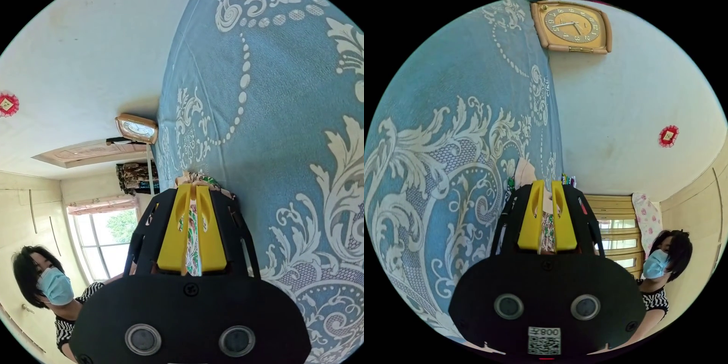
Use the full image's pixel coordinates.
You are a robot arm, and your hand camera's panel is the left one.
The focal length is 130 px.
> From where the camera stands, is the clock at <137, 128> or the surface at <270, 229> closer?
I'd say the surface at <270, 229>.
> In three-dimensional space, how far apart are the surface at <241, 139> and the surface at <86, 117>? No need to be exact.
Somewhere around 128 centimeters.
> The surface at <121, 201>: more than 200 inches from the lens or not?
Nope
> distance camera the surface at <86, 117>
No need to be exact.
Close to 88 centimeters.
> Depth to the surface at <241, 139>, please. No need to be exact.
17 centimeters from the camera.
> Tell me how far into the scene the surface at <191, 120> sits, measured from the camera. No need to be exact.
Depth: 35 centimeters.
